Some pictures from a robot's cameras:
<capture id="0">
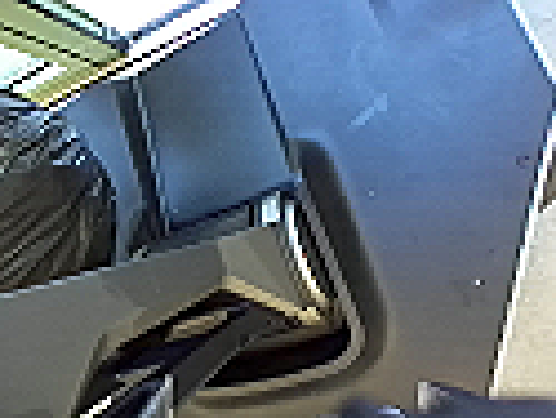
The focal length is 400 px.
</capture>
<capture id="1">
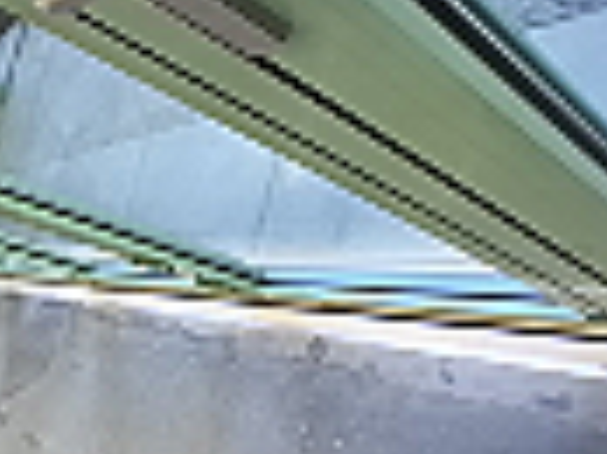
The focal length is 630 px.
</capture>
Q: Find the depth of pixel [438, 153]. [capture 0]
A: 373mm.
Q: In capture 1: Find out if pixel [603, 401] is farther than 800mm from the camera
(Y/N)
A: Y.
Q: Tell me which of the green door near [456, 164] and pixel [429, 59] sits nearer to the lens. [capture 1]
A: Pixel [429, 59].
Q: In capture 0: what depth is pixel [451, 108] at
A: 372mm.
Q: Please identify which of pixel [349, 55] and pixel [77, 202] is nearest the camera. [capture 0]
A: Pixel [77, 202].
